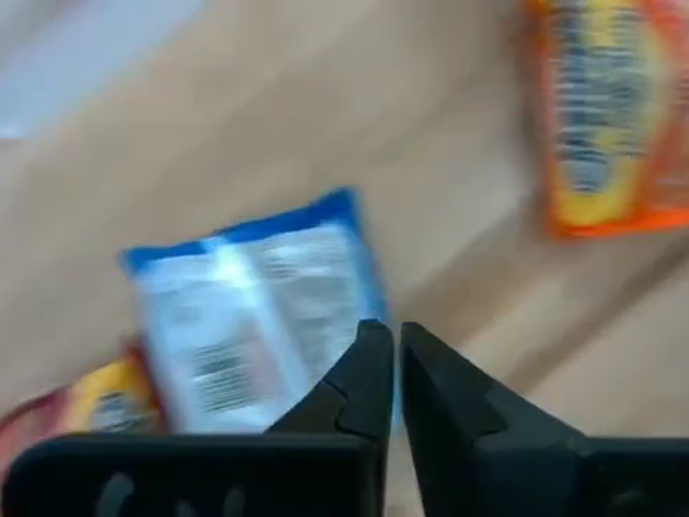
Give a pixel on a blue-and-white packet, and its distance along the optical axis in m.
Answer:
(260, 323), 0.197 m

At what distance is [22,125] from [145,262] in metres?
0.111

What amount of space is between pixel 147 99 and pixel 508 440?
0.255 metres

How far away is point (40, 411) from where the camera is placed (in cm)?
21.7

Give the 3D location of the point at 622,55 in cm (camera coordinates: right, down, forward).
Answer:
(13.0, -9.5, 21.3)

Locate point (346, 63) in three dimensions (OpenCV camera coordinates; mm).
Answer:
(1, -106, 253)

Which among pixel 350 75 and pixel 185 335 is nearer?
pixel 185 335

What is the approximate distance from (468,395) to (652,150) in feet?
0.708

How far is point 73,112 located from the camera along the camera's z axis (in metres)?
0.249

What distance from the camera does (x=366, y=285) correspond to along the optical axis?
0.732ft

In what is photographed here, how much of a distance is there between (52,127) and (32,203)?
4.2cm

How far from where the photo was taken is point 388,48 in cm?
25.4

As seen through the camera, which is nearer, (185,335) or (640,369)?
(185,335)

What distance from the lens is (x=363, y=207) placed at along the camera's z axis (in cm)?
25.4

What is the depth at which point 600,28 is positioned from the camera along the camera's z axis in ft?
0.703

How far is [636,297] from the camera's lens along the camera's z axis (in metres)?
0.259

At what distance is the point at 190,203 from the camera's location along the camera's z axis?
0.826 feet

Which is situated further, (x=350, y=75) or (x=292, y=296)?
(x=350, y=75)
